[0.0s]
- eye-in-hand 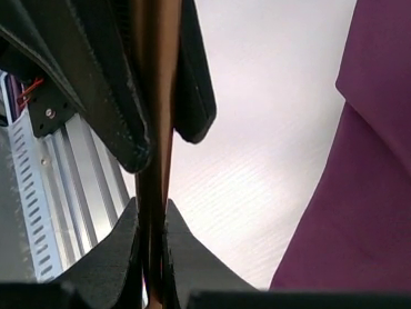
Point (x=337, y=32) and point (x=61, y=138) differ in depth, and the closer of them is point (x=337, y=32).
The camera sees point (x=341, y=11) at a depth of 327 millimetres.
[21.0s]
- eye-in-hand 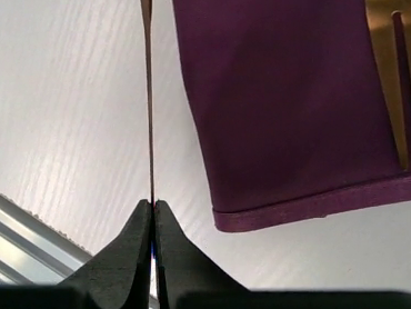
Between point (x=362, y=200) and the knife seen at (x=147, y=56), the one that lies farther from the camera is the knife seen at (x=147, y=56).
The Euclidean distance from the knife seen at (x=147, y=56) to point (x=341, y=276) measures 121 millimetres.
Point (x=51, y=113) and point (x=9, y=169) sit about 48 millimetres from each other.
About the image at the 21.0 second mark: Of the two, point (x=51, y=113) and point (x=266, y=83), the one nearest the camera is point (x=266, y=83).
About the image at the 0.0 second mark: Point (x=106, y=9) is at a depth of 62 millimetres.
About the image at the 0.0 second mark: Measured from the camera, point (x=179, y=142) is 374 millimetres away.
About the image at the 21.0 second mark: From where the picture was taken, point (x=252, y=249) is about 195 millimetres away.
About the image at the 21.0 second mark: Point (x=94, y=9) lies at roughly 166 millimetres from the camera.
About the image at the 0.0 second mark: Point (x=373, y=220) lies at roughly 259 millimetres from the camera.
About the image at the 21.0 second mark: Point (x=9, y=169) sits 218 millimetres from the camera.
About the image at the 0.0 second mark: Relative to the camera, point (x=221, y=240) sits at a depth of 330 millimetres.
